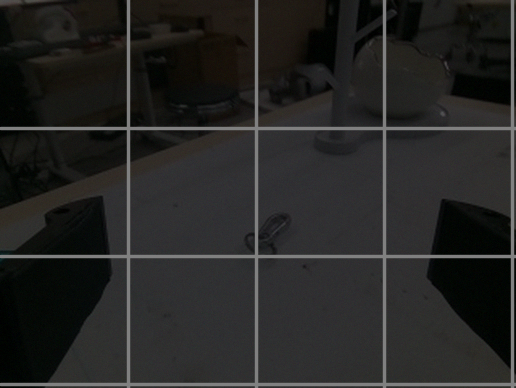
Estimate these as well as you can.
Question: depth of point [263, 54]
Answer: 2.981 meters.

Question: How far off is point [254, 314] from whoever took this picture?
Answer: 0.240 meters.

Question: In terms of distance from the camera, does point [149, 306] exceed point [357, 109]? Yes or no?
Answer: No.

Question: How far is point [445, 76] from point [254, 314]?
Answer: 0.445 meters.

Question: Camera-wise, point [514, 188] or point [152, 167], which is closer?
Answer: Point [514, 188].

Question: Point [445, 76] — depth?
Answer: 0.502 meters.

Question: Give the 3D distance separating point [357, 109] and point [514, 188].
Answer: 0.252 meters.

